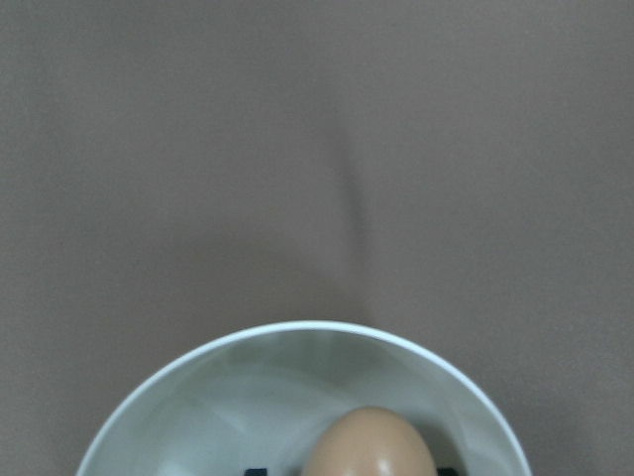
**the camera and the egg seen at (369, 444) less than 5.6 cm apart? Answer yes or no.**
No

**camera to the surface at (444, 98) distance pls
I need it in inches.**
6.3 in

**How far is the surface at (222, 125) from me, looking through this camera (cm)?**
16.0 cm

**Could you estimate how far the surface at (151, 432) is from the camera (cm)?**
14.0 cm

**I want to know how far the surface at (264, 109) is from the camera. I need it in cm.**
16.0 cm

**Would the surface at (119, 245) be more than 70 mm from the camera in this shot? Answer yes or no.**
Yes

